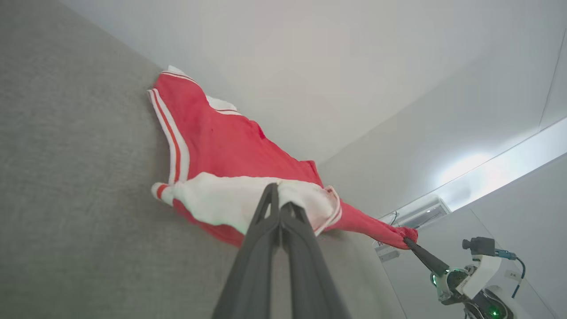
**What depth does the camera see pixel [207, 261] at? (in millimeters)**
191 mm.

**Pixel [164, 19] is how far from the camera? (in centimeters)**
39 cm.

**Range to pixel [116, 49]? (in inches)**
11 in.

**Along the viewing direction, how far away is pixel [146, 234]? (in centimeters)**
16 cm.

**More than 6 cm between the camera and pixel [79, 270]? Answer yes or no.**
Yes.

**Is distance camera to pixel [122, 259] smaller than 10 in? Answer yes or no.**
Yes.

